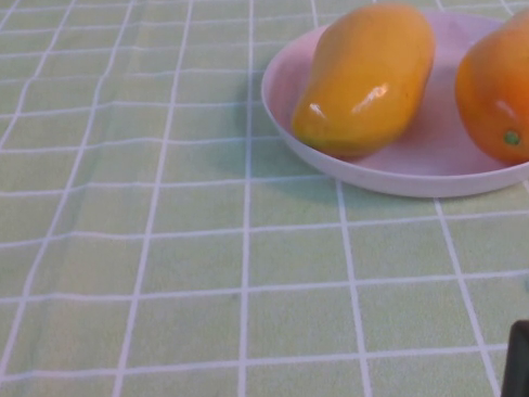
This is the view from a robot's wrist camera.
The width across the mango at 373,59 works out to 6.3 centimeters.
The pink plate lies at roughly 35.6 centimeters from the camera.
